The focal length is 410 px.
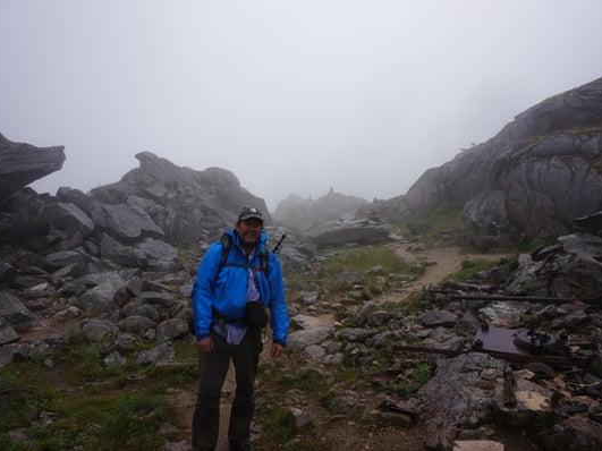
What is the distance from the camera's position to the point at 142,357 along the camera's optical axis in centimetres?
951

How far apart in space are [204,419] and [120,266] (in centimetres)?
1554

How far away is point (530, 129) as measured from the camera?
26.6 meters

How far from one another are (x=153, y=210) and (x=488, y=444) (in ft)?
81.1

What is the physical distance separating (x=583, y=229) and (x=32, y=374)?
16253 millimetres

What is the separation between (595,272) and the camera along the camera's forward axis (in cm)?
1028

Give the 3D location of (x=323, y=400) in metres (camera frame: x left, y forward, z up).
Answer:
(-0.41, 7.39, -3.13)

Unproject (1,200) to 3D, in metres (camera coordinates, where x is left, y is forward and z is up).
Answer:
(12.74, 18.09, 1.08)

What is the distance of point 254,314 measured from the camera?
17.2 feet

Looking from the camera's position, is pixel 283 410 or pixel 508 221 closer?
pixel 283 410

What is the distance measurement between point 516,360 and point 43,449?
747 cm

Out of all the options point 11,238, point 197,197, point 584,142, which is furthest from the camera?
point 197,197

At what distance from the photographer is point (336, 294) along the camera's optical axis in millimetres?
16011

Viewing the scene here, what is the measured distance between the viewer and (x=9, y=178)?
19.5 m

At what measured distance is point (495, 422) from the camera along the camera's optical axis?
5.55 m

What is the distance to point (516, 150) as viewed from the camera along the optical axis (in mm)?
24878

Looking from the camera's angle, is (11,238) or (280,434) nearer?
(280,434)

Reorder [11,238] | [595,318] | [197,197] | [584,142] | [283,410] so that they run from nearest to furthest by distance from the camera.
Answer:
1. [283,410]
2. [595,318]
3. [11,238]
4. [584,142]
5. [197,197]

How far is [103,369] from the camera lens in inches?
355

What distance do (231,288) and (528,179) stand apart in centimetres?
2257

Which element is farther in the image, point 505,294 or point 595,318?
point 505,294

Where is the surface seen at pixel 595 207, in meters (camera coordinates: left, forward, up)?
(-14.07, 19.36, 0.84)

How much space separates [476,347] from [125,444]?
243 inches
